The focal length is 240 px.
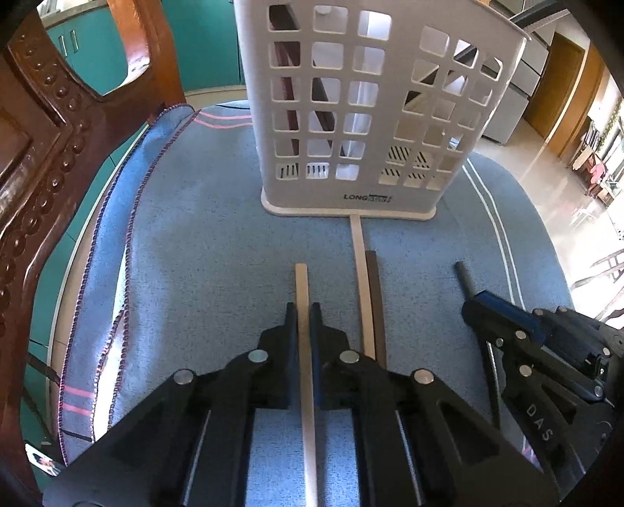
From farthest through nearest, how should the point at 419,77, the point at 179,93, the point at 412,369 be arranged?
the point at 179,93, the point at 412,369, the point at 419,77

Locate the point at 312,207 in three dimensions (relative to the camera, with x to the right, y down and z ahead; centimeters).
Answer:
(0.8, -3.0, 16.4)

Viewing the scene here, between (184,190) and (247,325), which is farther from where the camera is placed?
(184,190)

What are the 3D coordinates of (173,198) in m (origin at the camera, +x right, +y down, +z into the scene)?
(-0.092, -0.038, 0.152)

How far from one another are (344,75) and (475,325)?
157 mm

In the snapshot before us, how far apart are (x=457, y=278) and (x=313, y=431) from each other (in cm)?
13.0

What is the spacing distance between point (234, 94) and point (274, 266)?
1357 millimetres

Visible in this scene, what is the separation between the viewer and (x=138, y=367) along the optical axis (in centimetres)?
10.0

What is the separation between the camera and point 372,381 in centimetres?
6.6

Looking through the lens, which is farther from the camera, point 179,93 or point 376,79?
point 179,93

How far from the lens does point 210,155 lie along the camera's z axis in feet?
0.583

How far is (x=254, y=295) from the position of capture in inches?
5.03

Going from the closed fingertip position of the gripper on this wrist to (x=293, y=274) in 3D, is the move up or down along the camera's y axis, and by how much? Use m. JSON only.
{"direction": "up", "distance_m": 0.021}

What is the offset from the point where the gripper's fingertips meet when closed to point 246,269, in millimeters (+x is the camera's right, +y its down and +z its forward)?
(-31, -24, 5)

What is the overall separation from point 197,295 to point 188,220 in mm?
53

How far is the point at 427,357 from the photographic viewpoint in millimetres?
113

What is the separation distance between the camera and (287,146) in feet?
0.420

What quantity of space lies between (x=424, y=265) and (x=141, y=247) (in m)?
0.187

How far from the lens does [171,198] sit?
152 mm

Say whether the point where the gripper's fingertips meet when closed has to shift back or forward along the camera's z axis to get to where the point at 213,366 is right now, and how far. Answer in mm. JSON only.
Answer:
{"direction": "back", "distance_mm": 25}

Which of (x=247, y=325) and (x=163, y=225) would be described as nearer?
(x=247, y=325)

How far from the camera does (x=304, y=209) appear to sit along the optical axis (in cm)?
16.2

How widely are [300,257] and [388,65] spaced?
0.379 feet

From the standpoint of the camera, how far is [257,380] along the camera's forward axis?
0.233 feet

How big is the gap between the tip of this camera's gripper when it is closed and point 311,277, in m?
0.022

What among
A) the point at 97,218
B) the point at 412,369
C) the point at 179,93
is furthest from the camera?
the point at 179,93

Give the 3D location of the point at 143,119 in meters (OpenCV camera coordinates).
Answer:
(-0.127, -0.106, 0.141)
